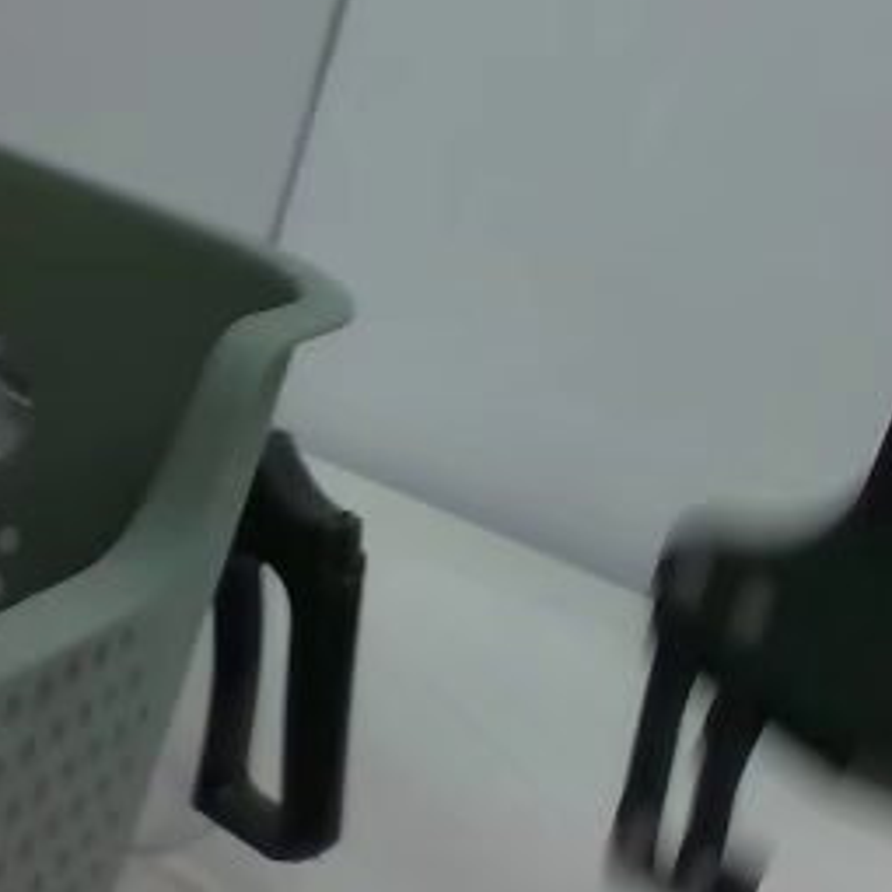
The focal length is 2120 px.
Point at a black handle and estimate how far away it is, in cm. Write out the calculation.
Position in the image: (295, 536)
Opposite edges: (263, 854), (299, 453)
Apparent size = sqrt((299 - 263)^2 + (854 - 453)^2) = 403 px
Actual size: about 10.5 cm
Distance from the camera = focal length * actual size / apparent size = 2120 * 10.5 / 403 = 55.2 cm
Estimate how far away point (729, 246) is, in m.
0.934
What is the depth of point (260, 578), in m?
0.563
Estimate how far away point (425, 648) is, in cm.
79.9
